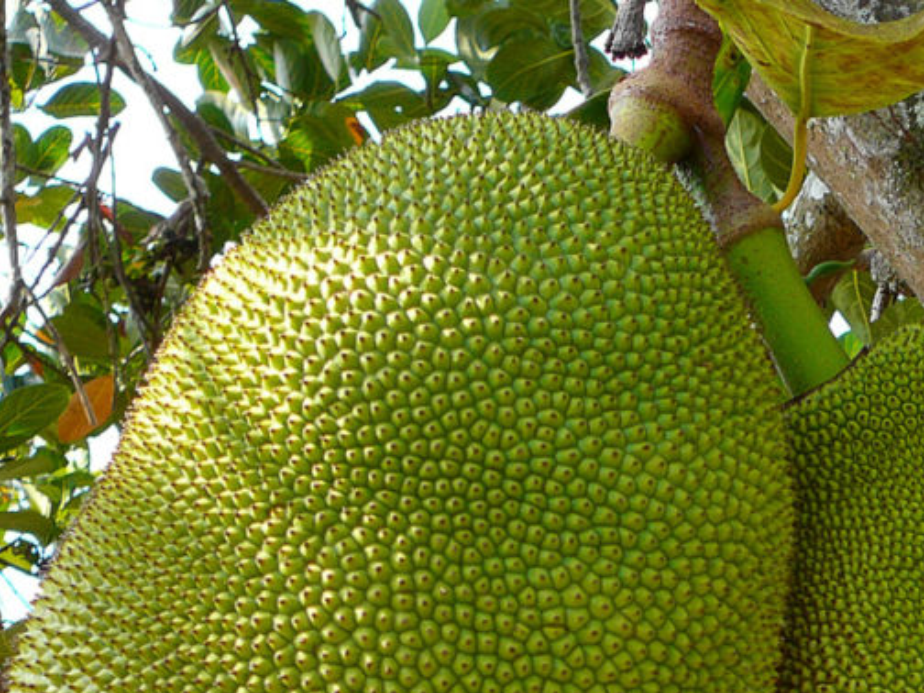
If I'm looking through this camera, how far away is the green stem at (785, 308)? 93.7 cm.
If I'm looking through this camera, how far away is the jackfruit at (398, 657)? 74.5 cm.
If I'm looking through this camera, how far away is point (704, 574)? 78.4 cm.
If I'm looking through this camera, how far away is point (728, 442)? 80.1 cm.
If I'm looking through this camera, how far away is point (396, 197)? 81.5 cm.
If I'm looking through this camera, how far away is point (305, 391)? 77.9 cm.
